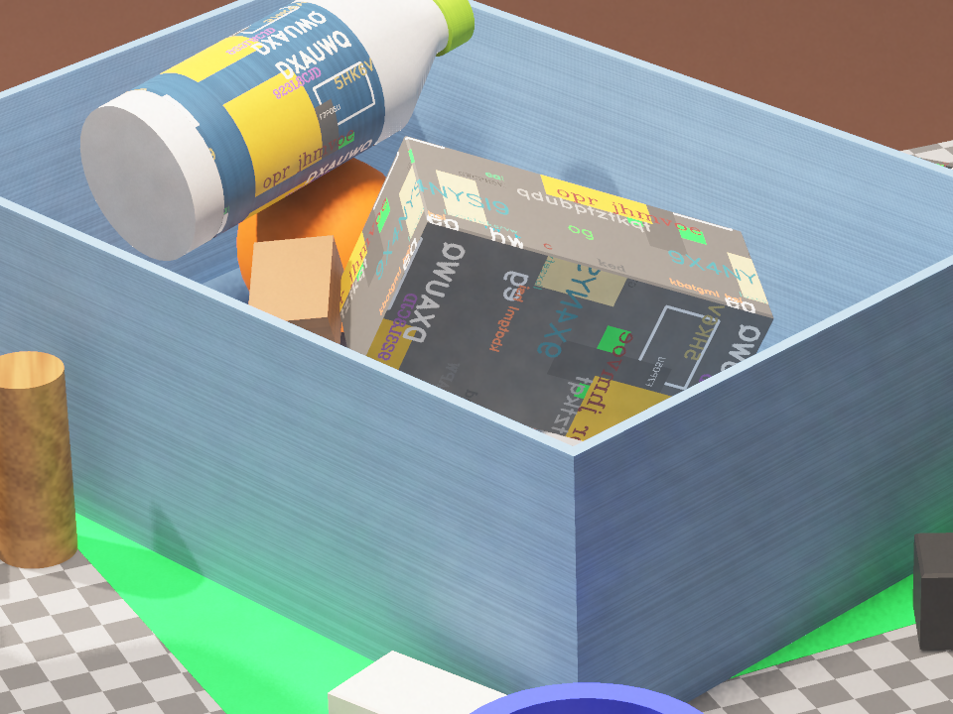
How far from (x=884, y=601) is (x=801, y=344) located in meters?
0.126

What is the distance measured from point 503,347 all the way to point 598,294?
40 millimetres

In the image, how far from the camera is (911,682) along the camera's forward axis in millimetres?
1541

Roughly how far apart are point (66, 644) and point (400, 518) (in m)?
0.143

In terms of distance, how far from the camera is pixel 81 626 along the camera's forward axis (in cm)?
159.2

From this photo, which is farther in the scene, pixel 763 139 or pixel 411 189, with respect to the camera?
pixel 763 139

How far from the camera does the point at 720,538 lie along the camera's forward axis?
4.977 feet

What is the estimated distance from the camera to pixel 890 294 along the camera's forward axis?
5.074ft

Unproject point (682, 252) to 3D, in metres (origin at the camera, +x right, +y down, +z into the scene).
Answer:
(0.077, -0.039, 1.628)

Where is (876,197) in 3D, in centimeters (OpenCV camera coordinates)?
(15.3, -6.1, 166.6)

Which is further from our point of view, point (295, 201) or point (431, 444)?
point (295, 201)

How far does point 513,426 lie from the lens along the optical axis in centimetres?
146.4

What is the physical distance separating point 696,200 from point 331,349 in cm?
26.7

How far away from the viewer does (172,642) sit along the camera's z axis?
5.182ft

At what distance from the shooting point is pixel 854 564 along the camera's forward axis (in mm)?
1580

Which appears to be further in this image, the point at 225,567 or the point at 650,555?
the point at 225,567

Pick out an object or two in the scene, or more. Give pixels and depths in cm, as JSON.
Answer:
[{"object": "box", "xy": [544, 293], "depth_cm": 159.2}, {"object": "cylinder", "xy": [35, 463], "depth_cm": 161.0}]

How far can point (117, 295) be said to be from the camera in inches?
62.97
